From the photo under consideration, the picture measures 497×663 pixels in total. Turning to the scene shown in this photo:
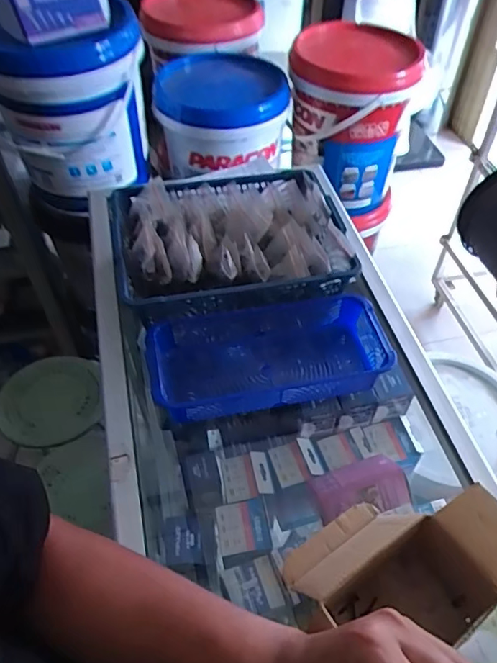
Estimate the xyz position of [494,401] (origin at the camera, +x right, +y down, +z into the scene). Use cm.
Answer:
(49.3, 14.0, 99.5)

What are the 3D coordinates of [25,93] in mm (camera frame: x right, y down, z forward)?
(-393, -418, 966)

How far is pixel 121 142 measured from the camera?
1.07 meters

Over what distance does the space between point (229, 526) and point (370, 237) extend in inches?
40.20

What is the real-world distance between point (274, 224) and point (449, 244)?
1.52 meters

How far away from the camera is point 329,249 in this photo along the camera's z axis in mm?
674

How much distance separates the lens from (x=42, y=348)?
1.68 meters

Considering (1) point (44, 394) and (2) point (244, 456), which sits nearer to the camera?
(2) point (244, 456)

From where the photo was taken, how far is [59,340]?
1657 mm

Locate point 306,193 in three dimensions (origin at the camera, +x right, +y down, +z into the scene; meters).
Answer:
(0.083, -0.196, 0.751)

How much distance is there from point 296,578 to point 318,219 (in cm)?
46.6

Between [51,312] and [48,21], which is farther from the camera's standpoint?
[51,312]

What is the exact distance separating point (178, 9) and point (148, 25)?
7.44 inches

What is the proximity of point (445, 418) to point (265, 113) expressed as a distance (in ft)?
2.46

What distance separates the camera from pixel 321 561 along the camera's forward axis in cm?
44.8

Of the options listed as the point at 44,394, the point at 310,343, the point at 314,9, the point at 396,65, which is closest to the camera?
the point at 310,343

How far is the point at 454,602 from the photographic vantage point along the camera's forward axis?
0.43m

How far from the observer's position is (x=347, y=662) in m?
0.27

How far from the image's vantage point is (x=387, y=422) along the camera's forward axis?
0.70 meters

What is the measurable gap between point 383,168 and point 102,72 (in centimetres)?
68.0

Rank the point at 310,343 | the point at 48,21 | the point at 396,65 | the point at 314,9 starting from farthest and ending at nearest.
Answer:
the point at 314,9 → the point at 396,65 → the point at 48,21 → the point at 310,343

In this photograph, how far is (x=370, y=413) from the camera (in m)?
0.68
